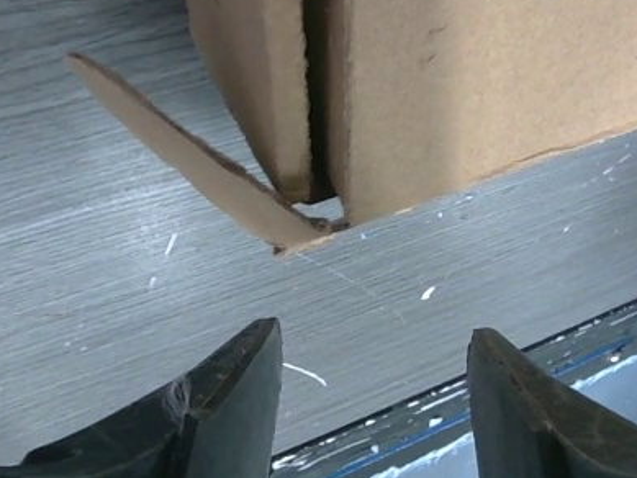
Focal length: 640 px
If I drew a straight line from the surface at x=41, y=336 to the point @ x=2, y=267, how long would it be (cm)? Round it. Say it as you would aloud.

Four centimetres.

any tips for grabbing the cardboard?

Grip it gently by a sturdier panel rather than the thin loose flap, which could bend or tear.

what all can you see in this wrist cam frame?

Brown cardboard with a loose flap, a scuffed grey surface with a dark edge strip, and two dark gripper fingers.

How far does the surface at x=333, y=246 lie from the point of view of this shot (cm)? Round it. Say it as you would aloud.

Twenty-four centimetres.

Looking at this photo, is the point @ x=2, y=267 farther from the camera than the surface at x=12, y=133? Reply YES or NO.

YES.

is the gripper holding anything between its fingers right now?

No, the space between the two fingers is empty.

